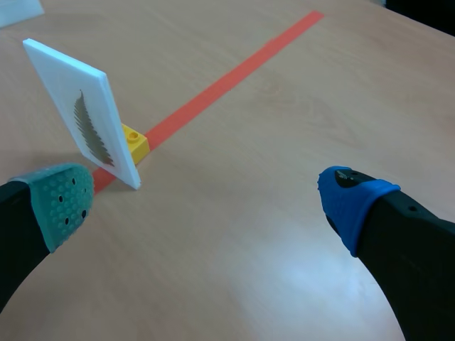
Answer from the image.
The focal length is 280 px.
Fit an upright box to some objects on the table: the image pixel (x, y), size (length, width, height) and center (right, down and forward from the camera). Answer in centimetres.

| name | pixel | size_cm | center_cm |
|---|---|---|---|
| white plastic object | [81, 93] | [6.7, 1.6, 10.8] | [-10.0, -3.2, 20.5] |

